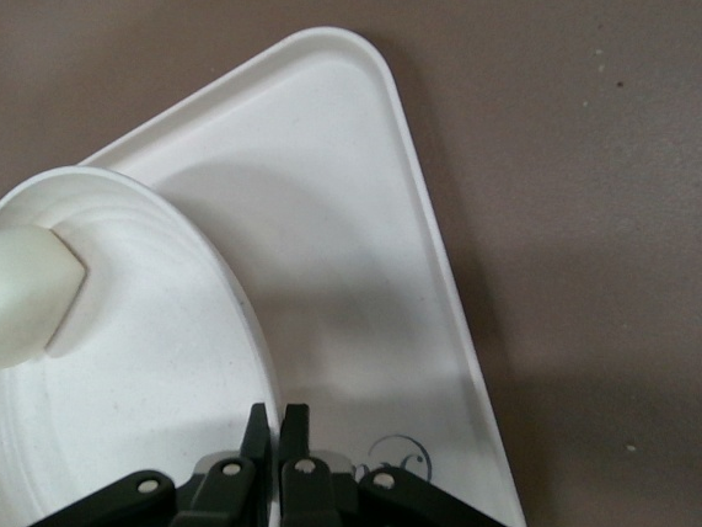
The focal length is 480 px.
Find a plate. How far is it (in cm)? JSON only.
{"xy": [126, 440], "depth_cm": 21.6}
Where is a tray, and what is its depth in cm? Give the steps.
Pixel: (332, 192)
Edges: (213, 82), (505, 449)
Span in the image = √((505 - 213)² + (449 - 82)²) = 469 px
Physical span ≈ 18.0 cm
Depth = focal length · physical span / span in the image = 480 · 18.0 / 469 = 18.4 cm
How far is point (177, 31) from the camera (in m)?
0.231
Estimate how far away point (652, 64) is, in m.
0.141
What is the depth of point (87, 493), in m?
0.229
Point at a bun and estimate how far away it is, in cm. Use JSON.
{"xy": [6, 293], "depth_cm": 19.6}
